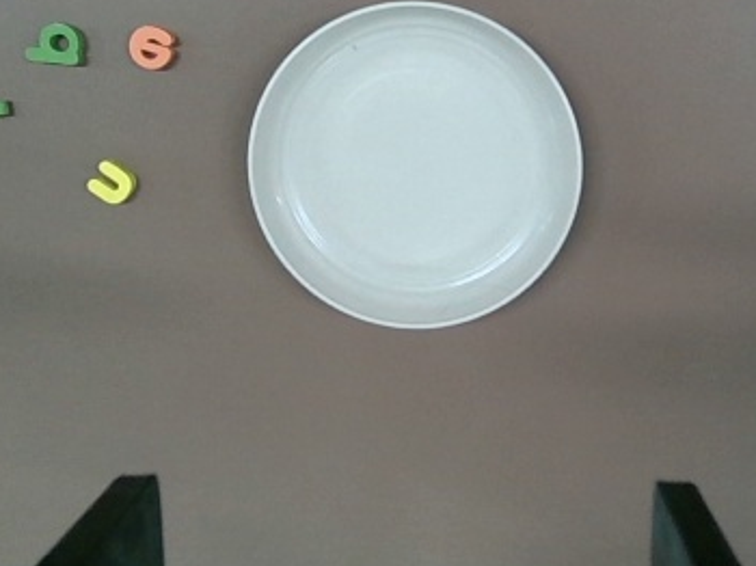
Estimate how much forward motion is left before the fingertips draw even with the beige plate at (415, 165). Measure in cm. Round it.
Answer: 36 centimetres
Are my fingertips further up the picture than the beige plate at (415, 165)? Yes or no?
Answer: no
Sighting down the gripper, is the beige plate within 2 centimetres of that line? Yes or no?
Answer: no
